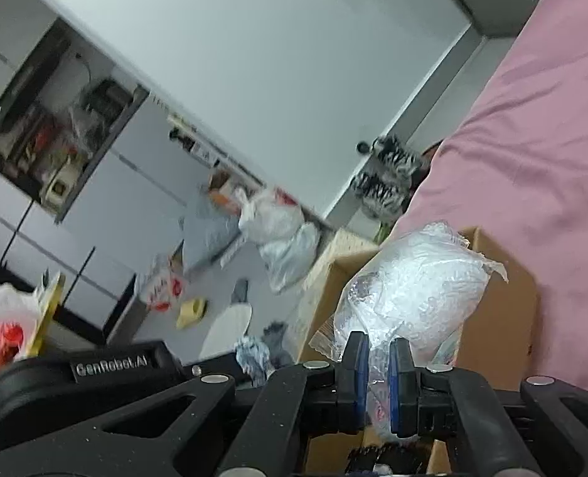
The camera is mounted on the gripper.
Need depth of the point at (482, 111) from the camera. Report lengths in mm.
489 millimeters

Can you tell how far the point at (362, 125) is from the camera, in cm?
147.5 centimeters

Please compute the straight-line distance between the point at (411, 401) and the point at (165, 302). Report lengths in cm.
234.4 centimeters

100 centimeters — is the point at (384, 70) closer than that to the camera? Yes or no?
no

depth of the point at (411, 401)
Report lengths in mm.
94 millimeters

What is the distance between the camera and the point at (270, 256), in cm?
152.8 centimeters

